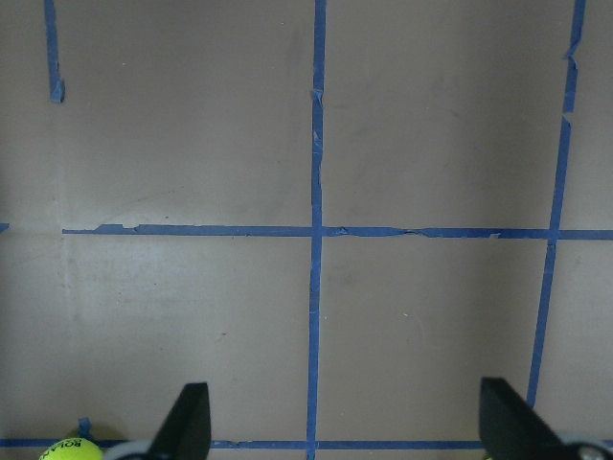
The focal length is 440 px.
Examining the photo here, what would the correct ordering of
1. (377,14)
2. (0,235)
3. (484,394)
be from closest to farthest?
1. (484,394)
2. (377,14)
3. (0,235)

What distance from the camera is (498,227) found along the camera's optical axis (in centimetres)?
44.2

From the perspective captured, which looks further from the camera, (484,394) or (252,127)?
(252,127)

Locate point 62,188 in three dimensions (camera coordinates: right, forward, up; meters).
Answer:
(-0.241, 0.426, 0.037)

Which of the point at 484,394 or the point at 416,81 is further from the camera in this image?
the point at 416,81

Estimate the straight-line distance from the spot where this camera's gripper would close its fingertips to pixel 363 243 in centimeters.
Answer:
28.9

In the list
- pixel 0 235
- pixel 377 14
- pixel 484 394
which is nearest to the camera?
pixel 484 394

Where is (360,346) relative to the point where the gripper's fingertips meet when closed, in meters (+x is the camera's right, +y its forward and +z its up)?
(0.040, 0.305, -0.065)

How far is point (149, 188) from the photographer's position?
42.7 centimetres

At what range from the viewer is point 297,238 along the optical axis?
0.440 m

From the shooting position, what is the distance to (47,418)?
47.4cm

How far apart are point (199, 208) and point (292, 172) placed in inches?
3.84

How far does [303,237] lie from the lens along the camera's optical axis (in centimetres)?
44.0

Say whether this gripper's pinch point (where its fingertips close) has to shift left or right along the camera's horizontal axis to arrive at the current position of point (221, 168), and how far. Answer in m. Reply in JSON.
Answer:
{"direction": "left", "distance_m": 0.098}

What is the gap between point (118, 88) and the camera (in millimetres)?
409

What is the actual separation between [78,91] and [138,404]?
324 millimetres

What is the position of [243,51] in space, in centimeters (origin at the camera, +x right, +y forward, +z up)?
(-6.3, 40.4, 16.1)

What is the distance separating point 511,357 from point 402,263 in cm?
16.1

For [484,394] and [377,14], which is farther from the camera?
[377,14]

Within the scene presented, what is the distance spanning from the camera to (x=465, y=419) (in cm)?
48.5

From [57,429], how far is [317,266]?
0.335 meters

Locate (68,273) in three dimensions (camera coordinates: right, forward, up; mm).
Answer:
(-244, 443, -47)

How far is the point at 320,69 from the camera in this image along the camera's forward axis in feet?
1.342

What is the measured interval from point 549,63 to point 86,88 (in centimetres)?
43.1

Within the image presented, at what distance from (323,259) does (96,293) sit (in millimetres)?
232

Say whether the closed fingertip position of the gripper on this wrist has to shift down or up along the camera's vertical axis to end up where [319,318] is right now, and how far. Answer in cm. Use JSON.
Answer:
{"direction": "down", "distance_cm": 3.5}

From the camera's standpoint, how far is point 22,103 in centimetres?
41.0
